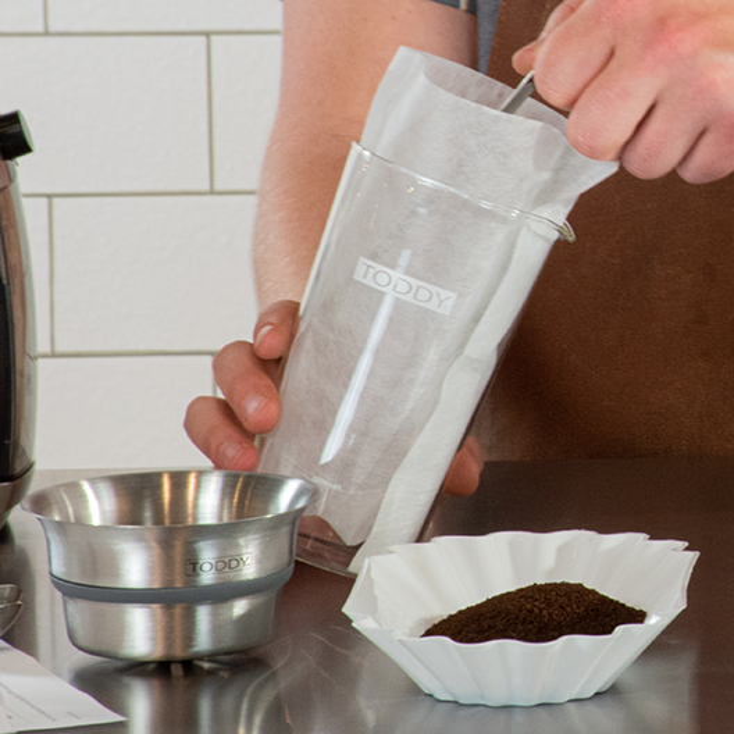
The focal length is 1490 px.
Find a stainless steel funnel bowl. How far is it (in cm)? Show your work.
Location: (170, 559)
Opposite edges: (50, 567), (292, 551)
Size in pixels = √((292 - 50)² + (567 - 551)²) = 243 px
Actual size ≈ 10.0 cm
Depth = focal length · actual size / size in pixels = 1490 · 10.0 / 243 = 61.3 cm
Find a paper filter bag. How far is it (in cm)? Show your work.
Location: (460, 253)
Opposite edges: (352, 570), (494, 82)
Size in pixels = √((494 - 352)² + (570 - 82)²) = 508 px
Actual size ≈ 23.8 cm
Depth = focal length · actual size / size in pixels = 1490 · 23.8 / 508 = 69.8 cm
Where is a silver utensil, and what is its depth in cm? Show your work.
Location: (519, 95)
Opposite edges: (503, 111), (534, 72)
Size in pixels = √((534 - 503)² + (111 - 72)²) = 50 px
Actual size ≈ 2.3 cm
Depth = focal length · actual size / size in pixels = 1490 · 2.3 / 50 = 68.5 cm
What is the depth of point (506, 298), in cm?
69.3
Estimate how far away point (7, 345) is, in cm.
86.4
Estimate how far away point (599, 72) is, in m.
0.726
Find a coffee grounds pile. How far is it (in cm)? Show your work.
Location: (538, 615)
Opposite edges: (424, 634), (644, 612)
Size in pixels = √((644 - 424)² + (634 - 612)²) = 221 px
Actual size ≈ 8.9 cm
Depth = focal length · actual size / size in pixels = 1490 · 8.9 / 221 = 60.0 cm
